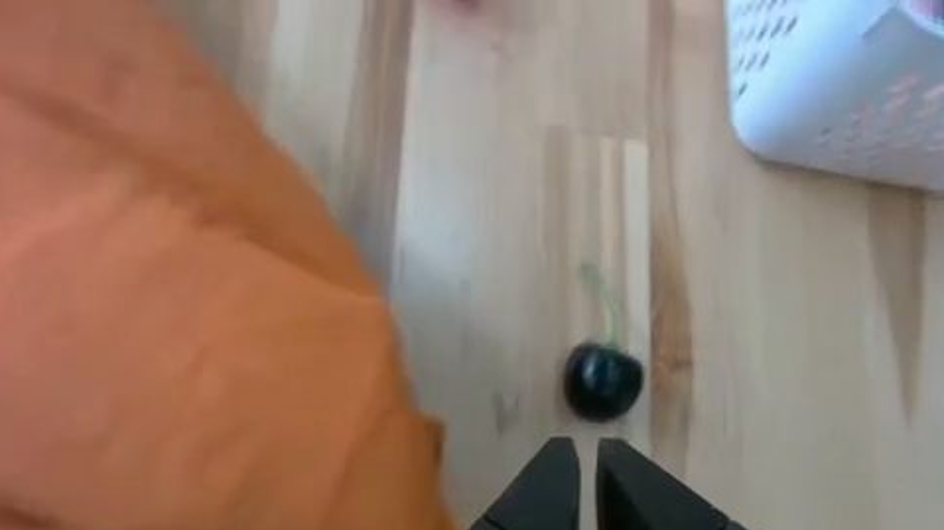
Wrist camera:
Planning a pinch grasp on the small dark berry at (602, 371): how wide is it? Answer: 0.9 inches.
